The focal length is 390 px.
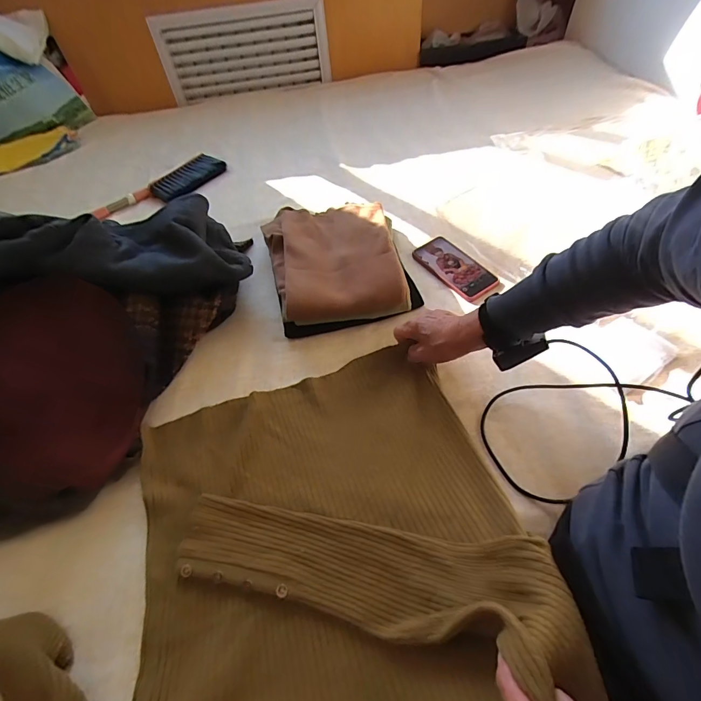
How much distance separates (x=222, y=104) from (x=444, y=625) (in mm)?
1457

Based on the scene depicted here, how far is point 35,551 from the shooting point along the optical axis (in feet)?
1.528

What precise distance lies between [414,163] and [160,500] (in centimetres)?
93.9

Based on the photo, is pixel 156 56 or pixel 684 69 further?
pixel 156 56

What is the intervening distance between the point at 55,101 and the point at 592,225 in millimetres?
1461

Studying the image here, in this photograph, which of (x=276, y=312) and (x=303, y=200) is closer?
(x=276, y=312)

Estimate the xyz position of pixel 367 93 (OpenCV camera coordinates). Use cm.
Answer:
(5.1, -77.4, 117.6)

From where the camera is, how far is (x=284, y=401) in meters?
0.584

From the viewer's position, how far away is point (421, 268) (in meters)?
0.736

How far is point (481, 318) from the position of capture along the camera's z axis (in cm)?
48.1

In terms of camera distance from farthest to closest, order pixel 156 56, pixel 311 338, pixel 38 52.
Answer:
pixel 156 56 → pixel 38 52 → pixel 311 338

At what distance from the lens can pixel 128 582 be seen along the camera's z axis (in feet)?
1.445

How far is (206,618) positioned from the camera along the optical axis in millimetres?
404

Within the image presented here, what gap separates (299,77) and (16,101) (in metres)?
0.823

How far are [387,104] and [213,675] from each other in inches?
52.11

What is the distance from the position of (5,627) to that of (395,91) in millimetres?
1407

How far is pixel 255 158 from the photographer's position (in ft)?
3.348

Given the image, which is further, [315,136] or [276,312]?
[315,136]

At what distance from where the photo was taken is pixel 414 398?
57.3cm

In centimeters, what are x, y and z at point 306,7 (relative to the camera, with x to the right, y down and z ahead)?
(-12.4, -96.7, 110.4)

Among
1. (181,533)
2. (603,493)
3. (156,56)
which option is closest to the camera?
(603,493)

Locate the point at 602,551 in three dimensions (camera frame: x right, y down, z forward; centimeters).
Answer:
(20.3, 16.2, 31.6)

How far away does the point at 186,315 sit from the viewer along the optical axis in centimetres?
61.9
